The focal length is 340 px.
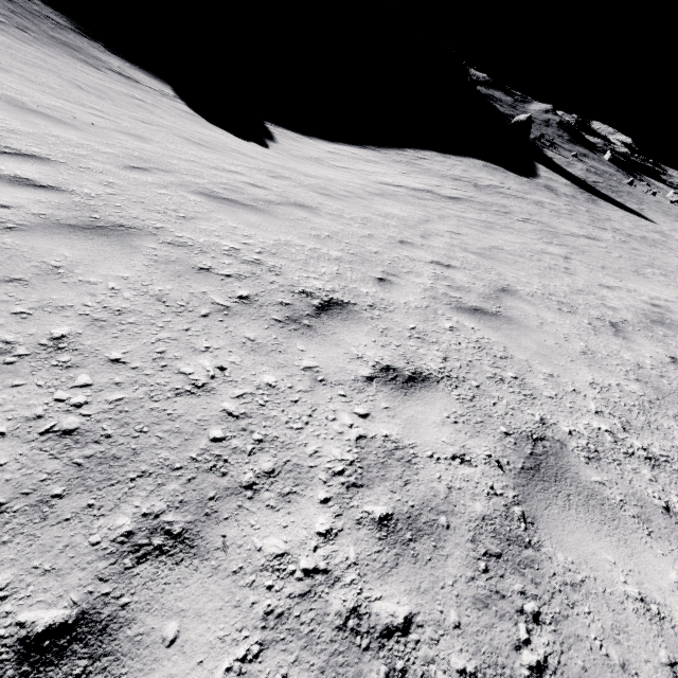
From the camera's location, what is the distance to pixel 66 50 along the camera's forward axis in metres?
14.6

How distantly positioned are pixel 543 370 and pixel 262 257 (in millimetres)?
3364

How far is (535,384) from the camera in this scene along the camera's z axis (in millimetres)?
3426

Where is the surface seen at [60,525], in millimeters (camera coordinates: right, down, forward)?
(-1047, 704, 1276)

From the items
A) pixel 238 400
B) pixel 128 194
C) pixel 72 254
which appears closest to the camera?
pixel 238 400

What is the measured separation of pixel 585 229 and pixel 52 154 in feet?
78.6

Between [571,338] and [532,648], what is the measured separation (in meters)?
4.47

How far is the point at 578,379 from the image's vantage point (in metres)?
3.83

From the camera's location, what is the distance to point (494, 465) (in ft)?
7.51

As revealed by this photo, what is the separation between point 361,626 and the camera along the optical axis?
1331mm

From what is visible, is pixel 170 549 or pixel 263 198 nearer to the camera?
pixel 170 549

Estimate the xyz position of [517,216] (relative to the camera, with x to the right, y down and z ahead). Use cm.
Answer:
(912, -625, 1733)

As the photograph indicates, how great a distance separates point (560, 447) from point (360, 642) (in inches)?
86.7

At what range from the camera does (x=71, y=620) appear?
110cm

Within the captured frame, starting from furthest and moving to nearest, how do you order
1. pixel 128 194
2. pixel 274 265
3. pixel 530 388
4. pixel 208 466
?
pixel 128 194 → pixel 274 265 → pixel 530 388 → pixel 208 466

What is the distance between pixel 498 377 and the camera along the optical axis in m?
3.30

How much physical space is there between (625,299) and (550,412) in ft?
24.7

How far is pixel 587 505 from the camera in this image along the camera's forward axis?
88.7 inches

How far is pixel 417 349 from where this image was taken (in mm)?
3266

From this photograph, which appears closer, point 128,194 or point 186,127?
point 128,194

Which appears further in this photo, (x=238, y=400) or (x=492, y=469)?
(x=492, y=469)

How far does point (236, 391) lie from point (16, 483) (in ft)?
3.35

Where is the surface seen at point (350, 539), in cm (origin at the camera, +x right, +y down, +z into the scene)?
(5, 94, 159)
